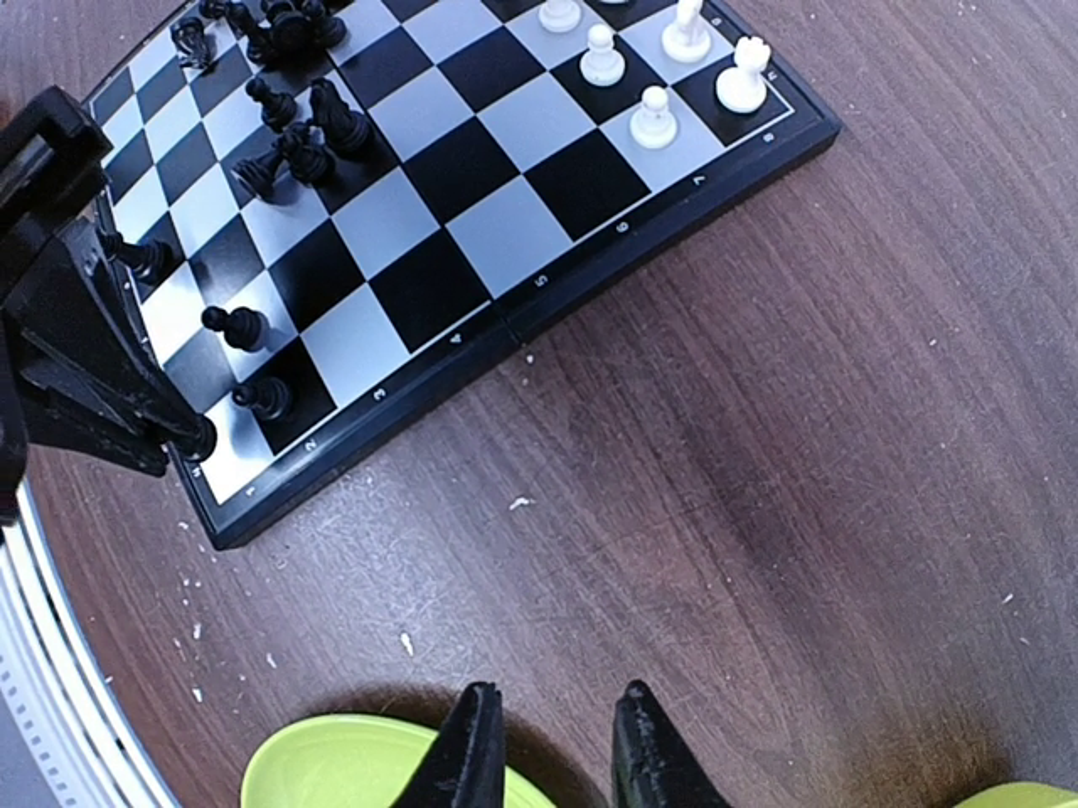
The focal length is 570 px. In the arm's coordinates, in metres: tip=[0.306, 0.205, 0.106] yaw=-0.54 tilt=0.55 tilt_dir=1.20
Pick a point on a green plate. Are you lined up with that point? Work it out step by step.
Green plate: pixel (330, 761)
Going straight down, the gripper lands at: (586, 594)
Offset right in the picture ≈ -0.101 m
Offset up in the picture ≈ -0.076 m
Picture right, in the arm's axes = (cos(yaw), sin(yaw)) = (cos(-0.54), sin(-0.54)) = (0.858, -0.514)
Picture up, in the arm's axes = (-sin(yaw), cos(yaw)) = (0.514, 0.858)
Move = offset right × picture right + offset up × picture up = -0.101 × (0.858, -0.514) + (-0.076) × (0.514, 0.858) = (-0.126, -0.013) m
Goal = tip + move = (0.306, 0.205) + (-0.126, -0.013) = (0.180, 0.192) m
Length of the move = √((-0.126)² + (-0.013)²) = 0.127 m
Lined up (within 0.02 m)? 0.127 ≥ 0.02, so no
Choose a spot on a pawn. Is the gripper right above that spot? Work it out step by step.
Pawn: pixel (652, 125)
Going straight down, the gripper lands at: (586, 594)
Offset right in the picture ≈ 0.027 m
Offset up in the picture ≈ 0.153 m
Picture right, in the arm's axes = (cos(yaw), sin(yaw)) = (cos(-0.54), sin(-0.54)) = (0.858, -0.514)
Picture up, in the arm's axes = (-sin(yaw), cos(yaw)) = (0.514, 0.858)
Move = offset right × picture right + offset up × picture up = 0.027 × (0.858, -0.514) + 0.153 × (0.514, 0.858) = (0.102, 0.117) m
Goal = tip + move = (0.306, 0.205) + (0.102, 0.117) = (0.408, 0.322) m
Length of the move = √(0.102² + 0.117²) = 0.155 m
Lined up (within 0.02 m)? 0.155 ≥ 0.02, so no
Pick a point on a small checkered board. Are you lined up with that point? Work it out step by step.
Small checkered board: pixel (502, 197)
Going straight down, the gripper lands at: (586, 594)
Offset right in the picture ≈ -0.024 m
Offset up in the picture ≈ 0.133 m
Picture right, in the arm's axes = (cos(yaw), sin(yaw)) = (cos(-0.54), sin(-0.54)) = (0.858, -0.514)
Picture up, in the arm's axes = (-sin(yaw), cos(yaw)) = (0.514, 0.858)
Move = offset right × picture right + offset up × picture up = -0.024 × (0.858, -0.514) + 0.133 × (0.514, 0.858) = (0.048, 0.126) m
Goal = tip + move = (0.306, 0.205) + (0.048, 0.126) = (0.354, 0.331) m
Length of the move = √(0.048² + 0.126²) = 0.135 m
Lined up (within 0.02 m)? 0.135 ≥ 0.02, so no
